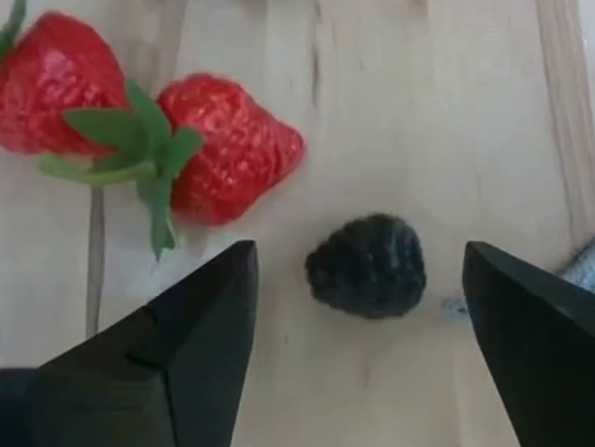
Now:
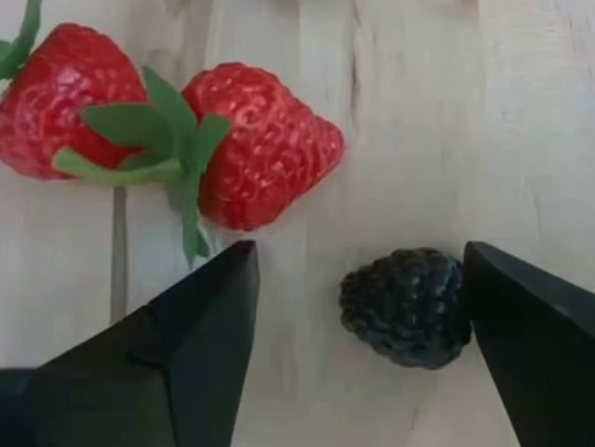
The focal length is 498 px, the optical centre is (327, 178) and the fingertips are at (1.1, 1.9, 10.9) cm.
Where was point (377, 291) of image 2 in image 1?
[337, 259]
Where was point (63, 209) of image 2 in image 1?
[43, 192]
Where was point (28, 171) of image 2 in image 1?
[14, 145]
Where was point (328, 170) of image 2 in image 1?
[290, 169]
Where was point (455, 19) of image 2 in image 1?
[407, 19]
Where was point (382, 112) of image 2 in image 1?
[341, 101]
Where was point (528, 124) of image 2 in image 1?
[471, 114]
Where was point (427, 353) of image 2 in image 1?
[389, 303]
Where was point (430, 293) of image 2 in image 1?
[384, 251]
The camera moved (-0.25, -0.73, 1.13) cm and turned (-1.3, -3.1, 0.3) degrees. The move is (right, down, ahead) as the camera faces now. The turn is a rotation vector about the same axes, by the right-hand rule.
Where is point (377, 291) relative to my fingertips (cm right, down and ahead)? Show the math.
Match in image 1: (337, 259)
Lens distortion: small
Corrected for the turn = (337, 259) rotated by (1.3, 3.1, -0.3) degrees = (364, 248)
Disparity in y = 248 - 291 = -43 px
Pixels from centre = 248 - 178 = 70 px
Depth = (focal length * move down - pixels from centre * move ahead) / disparity = (498 * (-0.73) - 70 * 1.13) / (-43) = (-363.54 - 79.1) / (-43) = -442.64 / (-43) = 10.3 cm
Right of the camera = (x - centre x) * depth / focal length = (377 - 327) * 10.3 / 498 = 1.0 cm
Down from the camera = (y - centre y) * depth / focal length = (291 - 178) * 10.3 / 498 = 2.3 cm
Offset = (right, down, depth) - fingertips = (1.0, 2.3, 10.3) - (1.1, 1.9, 10.9) = (-0.1, 0.4, -0.6) cm
Between the fingers? yes
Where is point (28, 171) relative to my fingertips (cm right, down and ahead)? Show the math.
Match in image 1: (14, 145)
Lens distortion: small
Corrected for the turn = (14, 145) rotated by (1.3, 3.1, -0.3) degrees = (50, 136)
Disparity in y = 136 - 171 = -35 px
Pixels from centre = 136 - 178 = -42 px
Depth = (focal length * move down - pixels from centre * move ahead) / disparity = (498 * (-0.73) - (-42) * 1.13) / (-35) = (-363.54 - (-47.46)) / (-35) = -316.08 / (-35) = 9.0 cm
Right of the camera = (x - centre x) * depth / focal length = (28 - 327) * 9.0 / 498 = -5.4 cm
Down from the camera = (y - centre y) * depth / focal length = (171 - 178) * 9.0 / 498 = -0.1 cm
Offset = (right, down, depth) - fingertips = (-5.4, -0.1, 9.0) - (1.1, 1.9, 10.9) = (-6.5, -2.0, -1.9) cm
Between the fingers? no
